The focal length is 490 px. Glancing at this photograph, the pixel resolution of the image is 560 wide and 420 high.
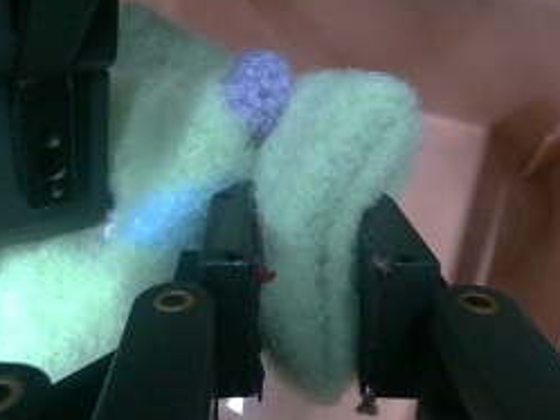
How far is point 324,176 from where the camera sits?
0.284ft

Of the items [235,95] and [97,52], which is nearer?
[97,52]

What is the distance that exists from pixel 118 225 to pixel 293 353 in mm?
40

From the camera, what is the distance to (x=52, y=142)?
0.08 metres

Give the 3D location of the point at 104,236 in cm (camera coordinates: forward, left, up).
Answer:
(9.0, 3.3, -0.5)

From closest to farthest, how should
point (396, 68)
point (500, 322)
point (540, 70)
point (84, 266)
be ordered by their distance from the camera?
point (500, 322)
point (84, 266)
point (540, 70)
point (396, 68)

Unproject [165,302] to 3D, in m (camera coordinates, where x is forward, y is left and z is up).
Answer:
(0.070, 0.017, -0.013)

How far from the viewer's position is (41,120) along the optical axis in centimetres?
7.7

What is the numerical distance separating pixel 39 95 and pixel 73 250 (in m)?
0.03

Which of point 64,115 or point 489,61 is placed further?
point 489,61

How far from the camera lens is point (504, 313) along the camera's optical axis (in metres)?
0.07

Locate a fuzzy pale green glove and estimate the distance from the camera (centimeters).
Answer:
(55, 277), 9.5 centimeters

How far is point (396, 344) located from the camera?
0.08m

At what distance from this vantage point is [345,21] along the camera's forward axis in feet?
0.46

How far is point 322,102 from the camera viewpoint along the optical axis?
0.302ft

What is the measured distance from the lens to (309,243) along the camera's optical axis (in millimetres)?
86

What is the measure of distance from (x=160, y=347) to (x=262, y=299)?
1.22 inches

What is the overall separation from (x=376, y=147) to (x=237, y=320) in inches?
1.58
